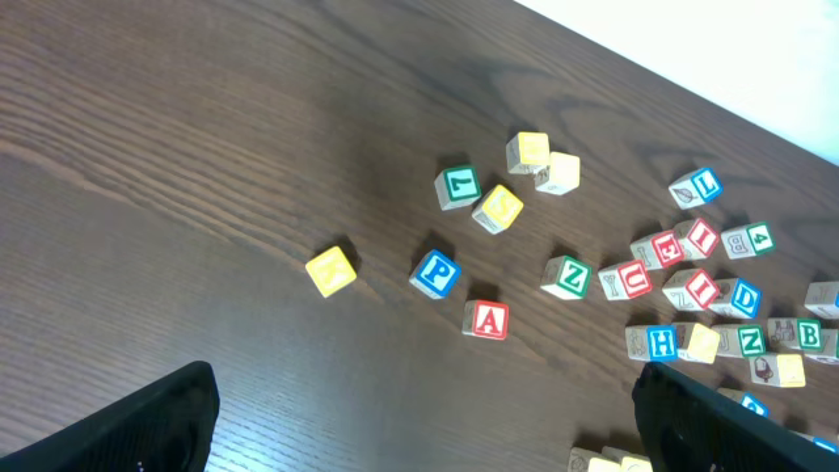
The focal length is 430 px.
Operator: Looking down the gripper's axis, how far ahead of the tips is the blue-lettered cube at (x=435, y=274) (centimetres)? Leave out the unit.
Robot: 23
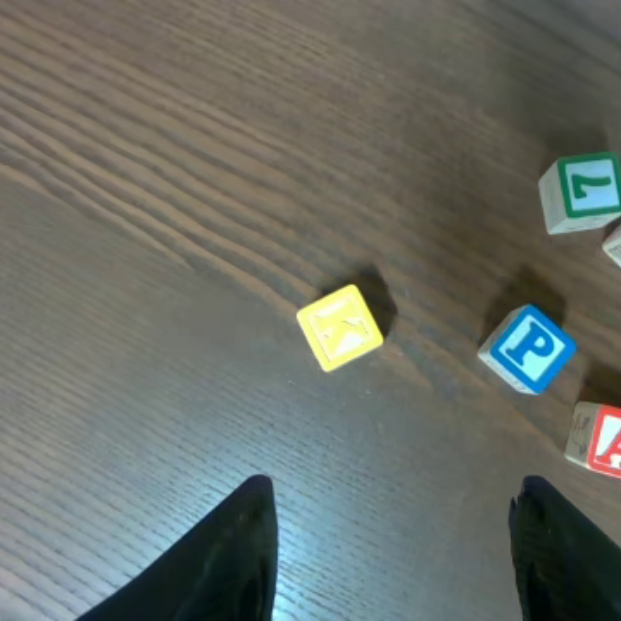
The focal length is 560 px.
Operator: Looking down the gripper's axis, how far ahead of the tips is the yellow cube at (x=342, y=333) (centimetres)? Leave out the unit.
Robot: 15
